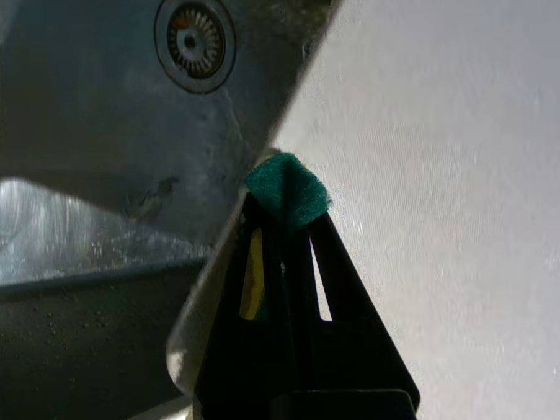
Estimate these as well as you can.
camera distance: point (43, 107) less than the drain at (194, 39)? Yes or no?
yes

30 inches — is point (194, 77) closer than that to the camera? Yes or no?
yes

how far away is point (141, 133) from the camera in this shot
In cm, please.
42.1

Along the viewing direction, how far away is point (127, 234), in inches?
16.7

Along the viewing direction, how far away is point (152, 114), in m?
0.428

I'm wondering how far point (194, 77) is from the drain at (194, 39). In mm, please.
42

